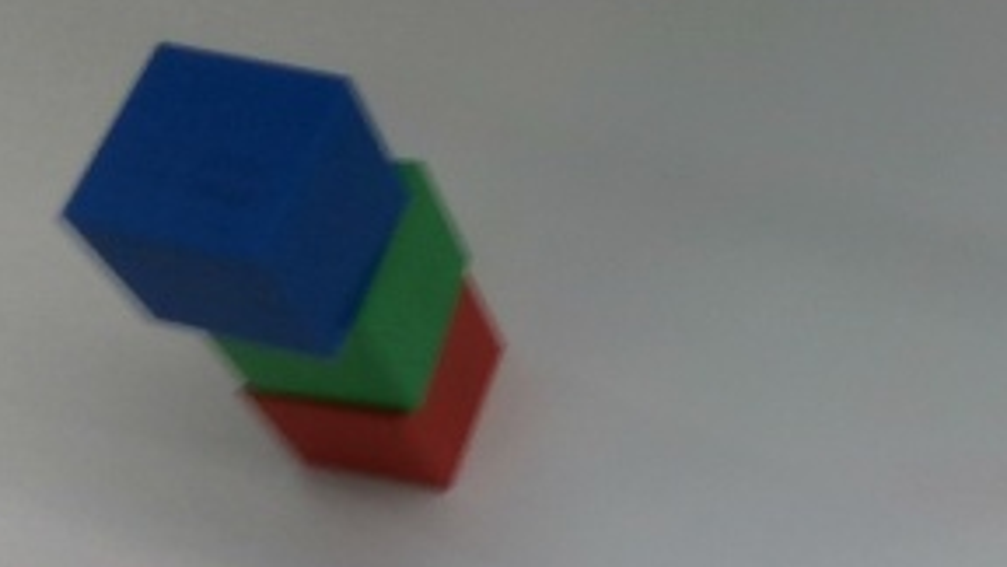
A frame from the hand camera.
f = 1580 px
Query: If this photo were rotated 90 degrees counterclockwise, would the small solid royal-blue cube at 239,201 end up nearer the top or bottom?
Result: bottom
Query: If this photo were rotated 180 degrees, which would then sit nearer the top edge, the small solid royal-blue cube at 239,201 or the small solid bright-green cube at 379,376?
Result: the small solid bright-green cube
